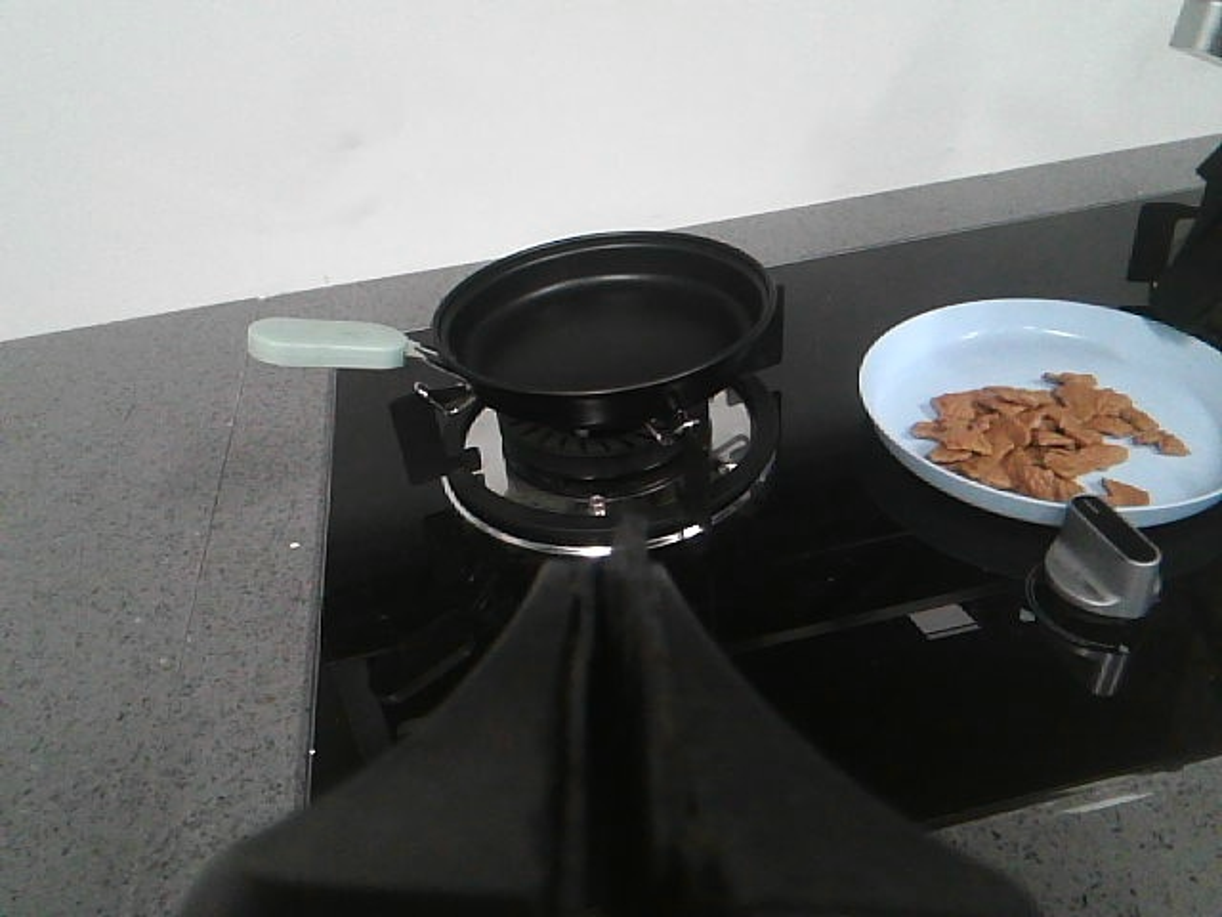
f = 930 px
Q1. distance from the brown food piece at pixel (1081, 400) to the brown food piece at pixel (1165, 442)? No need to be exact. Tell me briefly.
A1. I get 4 centimeters.

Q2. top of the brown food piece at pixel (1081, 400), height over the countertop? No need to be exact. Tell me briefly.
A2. It reaches 2 centimeters.

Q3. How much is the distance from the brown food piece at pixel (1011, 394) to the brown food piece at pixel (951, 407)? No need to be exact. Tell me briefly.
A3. It's about 3 centimeters.

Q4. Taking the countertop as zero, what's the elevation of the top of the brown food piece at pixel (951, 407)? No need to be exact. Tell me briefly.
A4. It reaches 2 centimeters.

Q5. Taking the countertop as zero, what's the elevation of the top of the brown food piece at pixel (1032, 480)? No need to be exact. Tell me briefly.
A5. Its top is 2 centimeters up.

